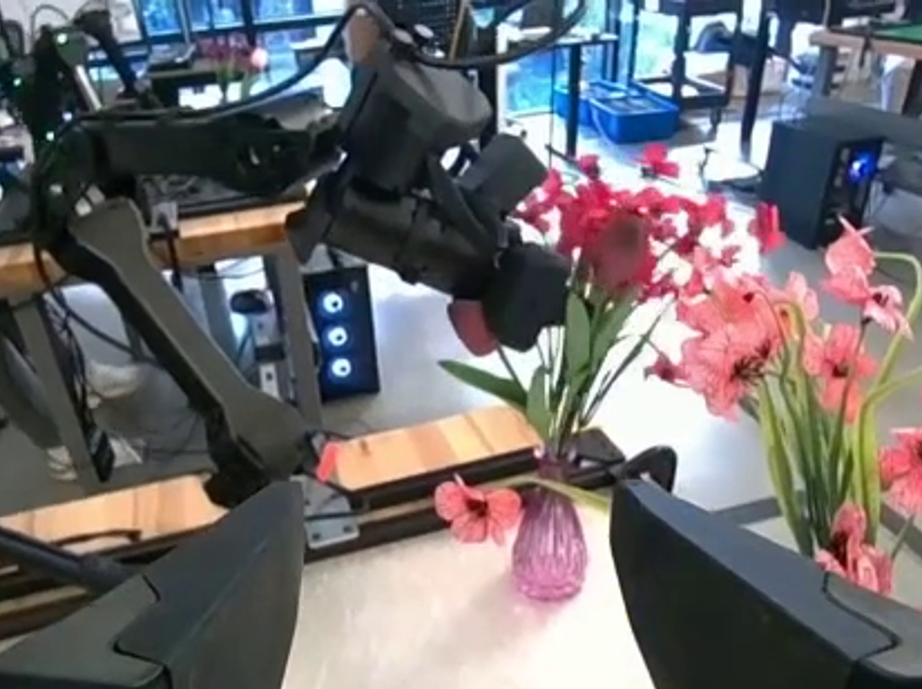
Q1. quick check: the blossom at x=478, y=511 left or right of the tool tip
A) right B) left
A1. A) right

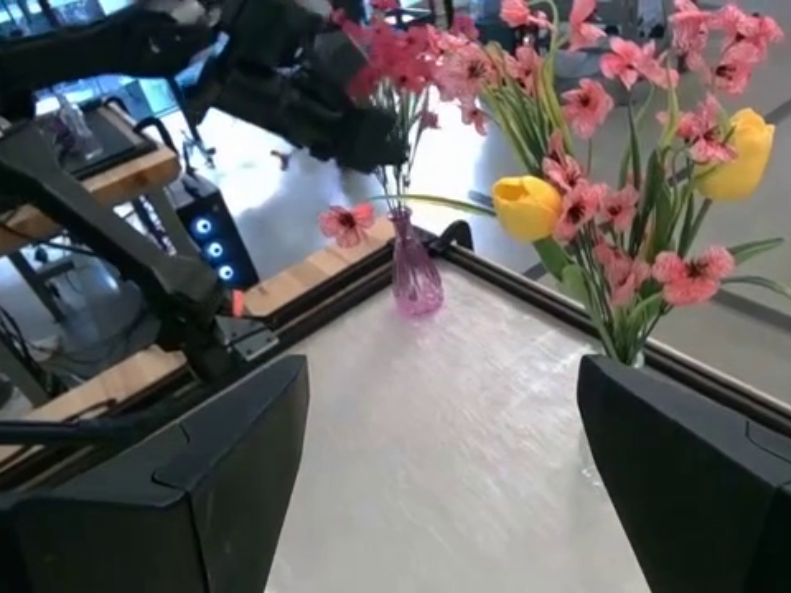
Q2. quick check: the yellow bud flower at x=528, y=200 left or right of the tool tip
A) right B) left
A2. A) right

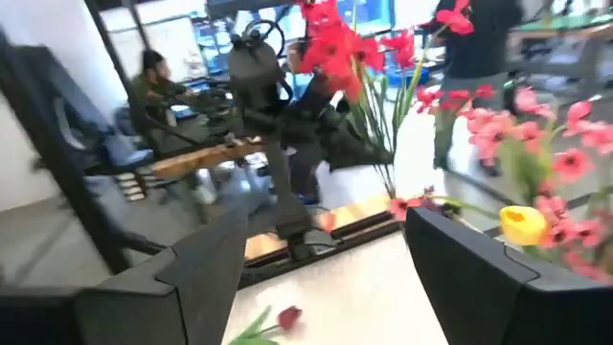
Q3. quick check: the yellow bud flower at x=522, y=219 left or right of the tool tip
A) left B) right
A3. B) right

